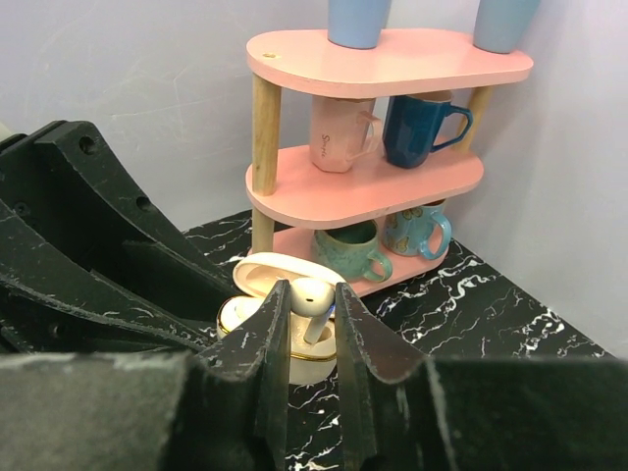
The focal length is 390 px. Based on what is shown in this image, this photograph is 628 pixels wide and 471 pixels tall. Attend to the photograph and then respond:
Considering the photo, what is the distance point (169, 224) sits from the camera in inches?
6.94

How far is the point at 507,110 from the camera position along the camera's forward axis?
60.9cm

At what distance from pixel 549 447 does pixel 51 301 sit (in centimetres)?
14.9

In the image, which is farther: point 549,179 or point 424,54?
point 549,179

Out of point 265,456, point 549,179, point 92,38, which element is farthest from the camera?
point 549,179

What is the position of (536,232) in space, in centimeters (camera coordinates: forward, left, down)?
(64.2, -36.8, -1.3)

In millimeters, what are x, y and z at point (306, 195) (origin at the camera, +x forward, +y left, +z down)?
(499, 15, -57)

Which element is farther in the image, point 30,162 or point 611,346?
point 611,346

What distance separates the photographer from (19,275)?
0.408 ft

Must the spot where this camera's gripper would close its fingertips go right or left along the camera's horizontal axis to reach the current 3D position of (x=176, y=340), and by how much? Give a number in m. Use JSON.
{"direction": "left", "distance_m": 0.053}

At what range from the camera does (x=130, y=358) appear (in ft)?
0.114

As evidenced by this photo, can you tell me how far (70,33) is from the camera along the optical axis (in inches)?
18.65

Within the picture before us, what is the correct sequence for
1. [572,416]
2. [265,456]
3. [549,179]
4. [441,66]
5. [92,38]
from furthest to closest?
[549,179], [92,38], [441,66], [265,456], [572,416]

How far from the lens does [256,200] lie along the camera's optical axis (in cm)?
48.5

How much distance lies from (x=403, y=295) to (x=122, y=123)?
52.2cm

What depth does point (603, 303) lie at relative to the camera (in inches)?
23.39

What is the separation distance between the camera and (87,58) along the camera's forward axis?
0.500 meters

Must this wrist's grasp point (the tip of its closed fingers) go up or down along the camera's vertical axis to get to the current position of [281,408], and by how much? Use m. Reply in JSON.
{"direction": "down", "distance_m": 0.024}

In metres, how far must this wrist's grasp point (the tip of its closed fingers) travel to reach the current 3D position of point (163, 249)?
0.070

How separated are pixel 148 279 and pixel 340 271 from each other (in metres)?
0.422

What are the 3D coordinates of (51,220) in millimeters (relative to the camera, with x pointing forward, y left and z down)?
(155, 109, -8)

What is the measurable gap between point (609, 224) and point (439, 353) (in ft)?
1.015

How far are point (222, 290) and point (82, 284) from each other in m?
0.055

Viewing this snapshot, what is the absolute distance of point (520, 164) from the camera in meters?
0.623

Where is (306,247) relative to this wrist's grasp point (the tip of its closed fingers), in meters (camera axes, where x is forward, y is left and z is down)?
(0.517, 0.018, -0.005)

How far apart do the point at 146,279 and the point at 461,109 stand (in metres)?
0.476

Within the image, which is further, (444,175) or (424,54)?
(444,175)
